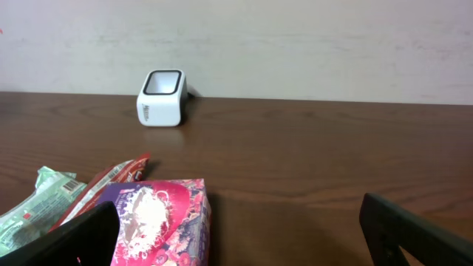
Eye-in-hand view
In this image, the depth of the package located at (26,222) is roughly 0.255 m.
Measured left/right from the fingertips, the package located at (26,222) sits 0.223 m to the left.
